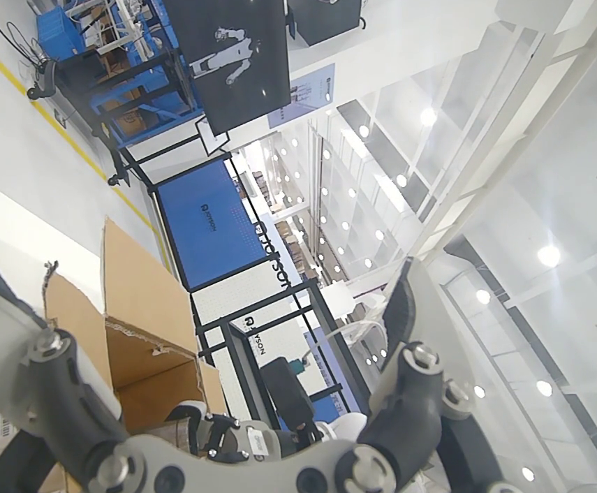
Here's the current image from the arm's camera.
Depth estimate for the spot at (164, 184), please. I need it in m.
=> 4.0 m.
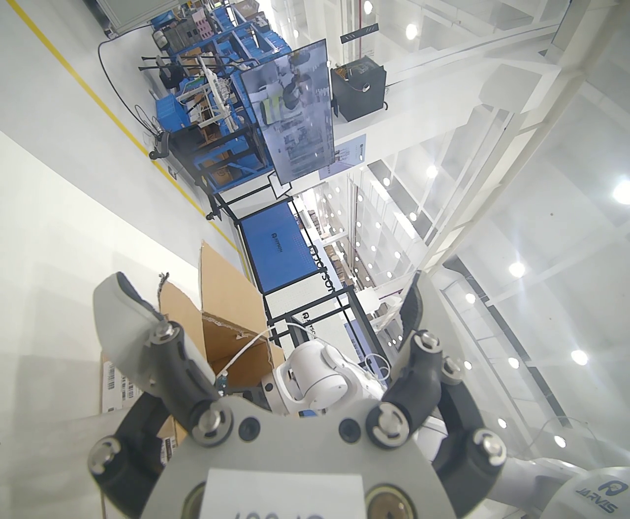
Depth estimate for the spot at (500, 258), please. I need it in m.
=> 7.4 m.
